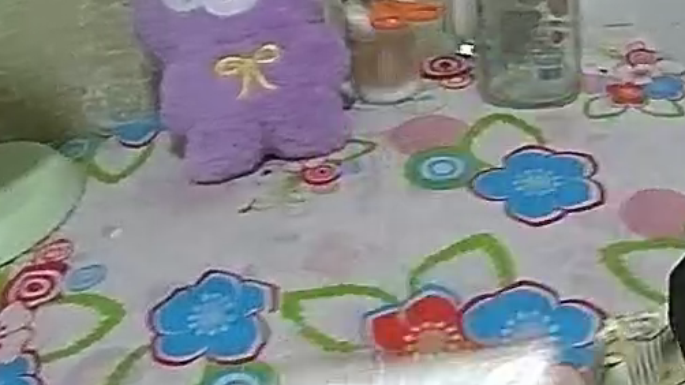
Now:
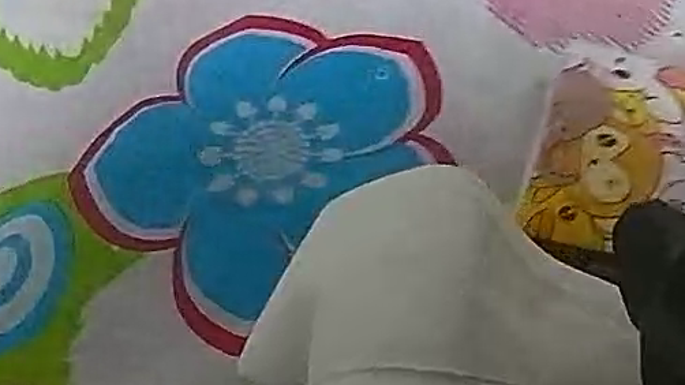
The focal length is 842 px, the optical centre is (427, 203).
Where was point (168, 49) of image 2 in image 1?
out of view
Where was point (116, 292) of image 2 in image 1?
out of view
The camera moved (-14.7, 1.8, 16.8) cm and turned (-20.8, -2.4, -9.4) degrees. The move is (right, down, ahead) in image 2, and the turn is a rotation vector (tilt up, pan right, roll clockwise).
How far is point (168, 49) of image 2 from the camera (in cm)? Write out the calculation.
In image 1: out of view, so can't triangulate
Estimated depth ≈ 20.7 cm
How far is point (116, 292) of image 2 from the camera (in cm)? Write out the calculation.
In image 1: out of view, so can't triangulate
Estimated depth ≈ 16.3 cm
